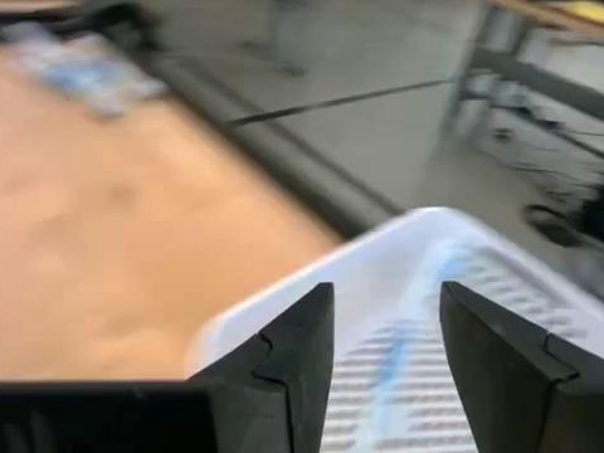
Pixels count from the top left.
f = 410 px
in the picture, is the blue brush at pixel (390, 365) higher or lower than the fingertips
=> lower
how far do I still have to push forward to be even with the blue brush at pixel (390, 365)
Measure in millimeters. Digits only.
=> 127
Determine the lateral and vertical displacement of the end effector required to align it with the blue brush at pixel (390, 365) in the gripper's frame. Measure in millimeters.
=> right: 18 and down: 126
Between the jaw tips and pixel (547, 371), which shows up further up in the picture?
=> the jaw tips
